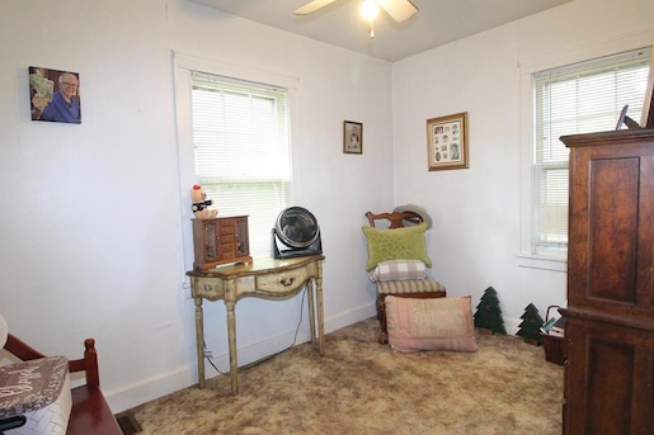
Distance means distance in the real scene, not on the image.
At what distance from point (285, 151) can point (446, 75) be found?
166cm

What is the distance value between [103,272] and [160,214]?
1.52 ft

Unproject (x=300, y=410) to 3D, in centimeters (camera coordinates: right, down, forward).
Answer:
(-15, 111, 228)

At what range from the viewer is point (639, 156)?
1.52 metres

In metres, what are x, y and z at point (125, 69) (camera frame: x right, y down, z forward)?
(-1.20, -0.88, 2.33)

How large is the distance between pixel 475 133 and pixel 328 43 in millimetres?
1495

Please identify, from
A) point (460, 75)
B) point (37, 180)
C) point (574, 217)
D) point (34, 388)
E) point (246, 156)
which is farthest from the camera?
point (460, 75)

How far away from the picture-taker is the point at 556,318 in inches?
115

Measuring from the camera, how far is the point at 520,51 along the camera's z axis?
311 cm

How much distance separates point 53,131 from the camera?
6.92 feet

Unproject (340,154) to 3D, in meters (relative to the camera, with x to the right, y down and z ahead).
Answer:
(0.13, -0.58, 3.57)

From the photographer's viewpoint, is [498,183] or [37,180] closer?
[37,180]

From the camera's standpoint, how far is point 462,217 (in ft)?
11.7

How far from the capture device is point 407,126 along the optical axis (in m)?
3.92

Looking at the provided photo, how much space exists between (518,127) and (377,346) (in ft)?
6.81

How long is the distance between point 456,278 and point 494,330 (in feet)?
1.81

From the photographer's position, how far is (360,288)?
3.79 metres

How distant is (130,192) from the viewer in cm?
237

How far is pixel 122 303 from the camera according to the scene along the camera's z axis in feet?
7.76

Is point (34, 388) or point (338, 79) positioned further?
point (338, 79)

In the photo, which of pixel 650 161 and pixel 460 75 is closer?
pixel 650 161

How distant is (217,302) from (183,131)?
119 centimetres

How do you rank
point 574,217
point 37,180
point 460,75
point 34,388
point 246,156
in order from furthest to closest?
point 460,75 > point 246,156 > point 37,180 > point 574,217 > point 34,388
